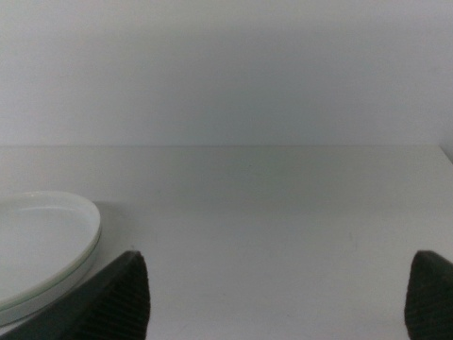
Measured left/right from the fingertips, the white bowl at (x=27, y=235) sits 25 centimetres to the left.
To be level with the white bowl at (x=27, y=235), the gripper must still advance 30 centimetres.
